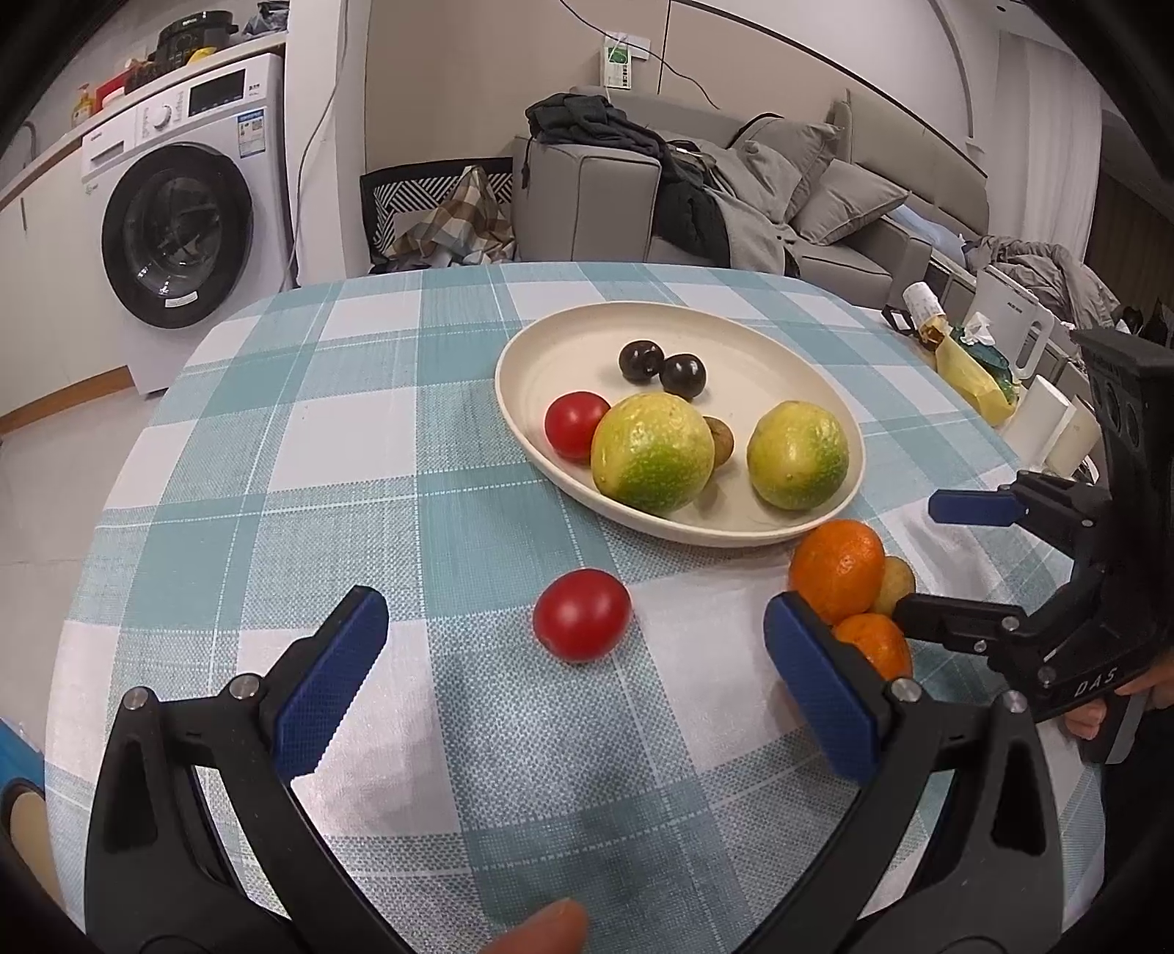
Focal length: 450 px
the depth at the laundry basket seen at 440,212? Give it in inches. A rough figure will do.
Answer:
Approximately 50 in.
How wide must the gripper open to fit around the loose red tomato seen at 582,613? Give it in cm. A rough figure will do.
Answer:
I'd estimate 3 cm.
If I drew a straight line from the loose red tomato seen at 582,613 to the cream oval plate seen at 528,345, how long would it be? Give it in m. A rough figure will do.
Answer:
I'd say 0.16 m.
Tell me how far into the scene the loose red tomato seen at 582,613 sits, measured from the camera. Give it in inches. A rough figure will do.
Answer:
The depth is 5 in.
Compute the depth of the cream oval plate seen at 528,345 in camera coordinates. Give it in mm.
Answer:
Maybe 245 mm.
